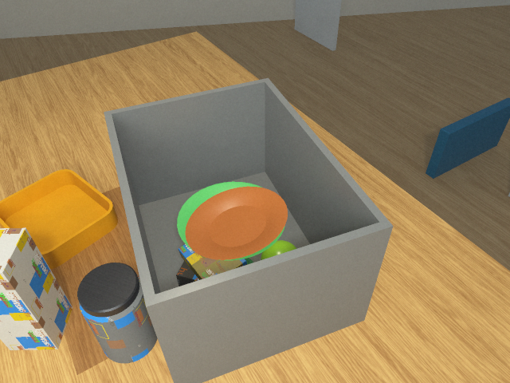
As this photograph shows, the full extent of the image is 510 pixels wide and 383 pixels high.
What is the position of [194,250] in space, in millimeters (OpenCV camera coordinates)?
(-91, 89, 635)

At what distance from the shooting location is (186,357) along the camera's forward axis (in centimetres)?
53.1

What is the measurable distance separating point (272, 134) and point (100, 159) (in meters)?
0.426

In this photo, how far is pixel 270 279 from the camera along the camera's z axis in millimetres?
485

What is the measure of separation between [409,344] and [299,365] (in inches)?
6.69

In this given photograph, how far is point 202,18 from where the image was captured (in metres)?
3.773

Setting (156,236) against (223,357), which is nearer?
(223,357)

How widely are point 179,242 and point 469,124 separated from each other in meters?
1.831

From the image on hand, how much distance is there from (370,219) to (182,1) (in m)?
3.635

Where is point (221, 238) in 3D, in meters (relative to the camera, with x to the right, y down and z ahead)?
(-0.053, 0.075, 0.659)

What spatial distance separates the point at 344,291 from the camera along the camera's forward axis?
0.571m

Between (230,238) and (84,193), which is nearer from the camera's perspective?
(230,238)

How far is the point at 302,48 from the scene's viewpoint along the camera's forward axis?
11.231 feet

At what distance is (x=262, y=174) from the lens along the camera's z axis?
91.3 centimetres

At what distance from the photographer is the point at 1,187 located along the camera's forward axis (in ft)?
2.962

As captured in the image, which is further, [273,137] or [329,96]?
[329,96]

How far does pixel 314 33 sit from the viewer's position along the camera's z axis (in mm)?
3485
